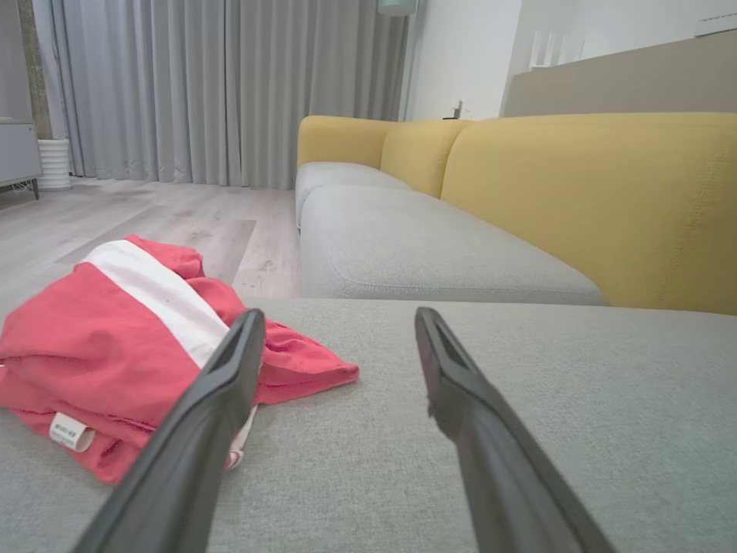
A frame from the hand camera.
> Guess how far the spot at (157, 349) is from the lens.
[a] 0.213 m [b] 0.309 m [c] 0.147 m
a
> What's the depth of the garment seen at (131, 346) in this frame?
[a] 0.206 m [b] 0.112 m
a
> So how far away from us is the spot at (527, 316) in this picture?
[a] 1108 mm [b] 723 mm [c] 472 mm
c
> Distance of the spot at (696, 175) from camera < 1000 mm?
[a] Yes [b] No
a
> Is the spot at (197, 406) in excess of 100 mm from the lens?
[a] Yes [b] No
b
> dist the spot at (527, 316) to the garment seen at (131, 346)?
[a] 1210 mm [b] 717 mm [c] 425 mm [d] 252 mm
c
